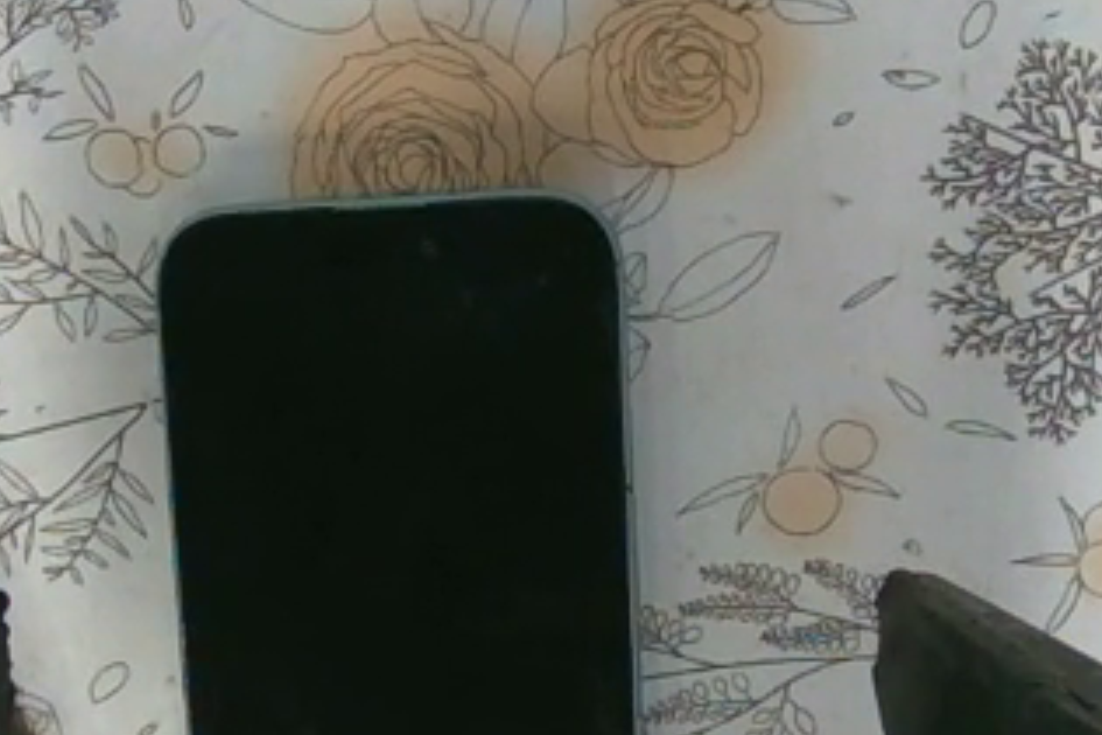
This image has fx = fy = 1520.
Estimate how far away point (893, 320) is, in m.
0.227
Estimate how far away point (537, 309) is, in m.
0.223
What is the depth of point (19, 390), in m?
0.245
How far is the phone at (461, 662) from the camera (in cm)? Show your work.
Actual size ≈ 7.0 cm
Edge pixels: (183, 677), (631, 654)
Size in pixels = √((631 − 183)² + (677 − 654)²) = 449 px
Depth = focal length × actual size / size in pixels = 1520 × 7.0 / 449 = 23.7 cm
